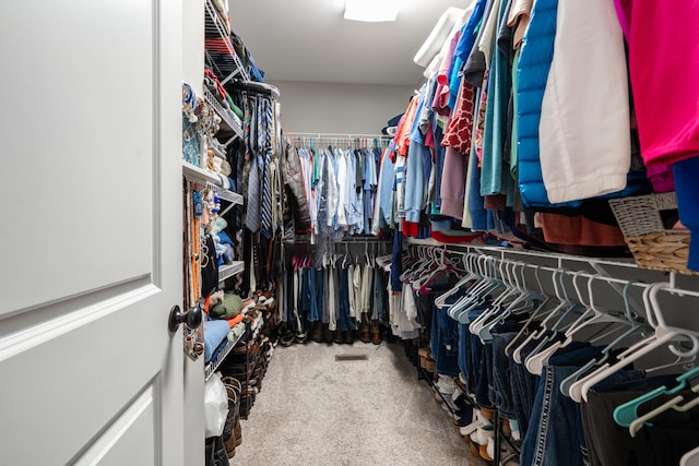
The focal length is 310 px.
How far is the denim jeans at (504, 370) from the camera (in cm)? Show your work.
Edge pixels: (503, 333), (504, 417)
Physical size ≈ 30.4 cm
Apparent size = √((504 − 503)² + (417 − 333)²) = 84 px
Depth = focal length × physical size ÷ apparent size = 310 × 30.4 ÷ 84 = 112.2 cm
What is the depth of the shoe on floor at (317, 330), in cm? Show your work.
Edge pixels: (317, 322), (317, 342)
Physical size ≈ 20.3 cm
Apparent size = 342 − 322 = 20 px
Depth = focal length × physical size ÷ apparent size = 310 × 20.3 ÷ 20 = 314.6 cm
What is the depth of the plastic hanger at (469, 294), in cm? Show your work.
Edge pixels: (487, 257), (459, 322)
Physical size ≈ 36.7 cm
Apparent size = √((487 − 459)² + (322 − 257)²) = 71 px
Depth = focal length × physical size ÷ apparent size = 310 × 36.7 ÷ 71 = 160.2 cm
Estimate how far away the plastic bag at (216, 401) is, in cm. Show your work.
Edge pixels: (215, 373), (215, 437)
Physical size ≈ 26.3 cm
Apparent size = 437 − 373 = 64 px
Depth = focal length × physical size ÷ apparent size = 310 × 26.3 ÷ 64 = 127.4 cm
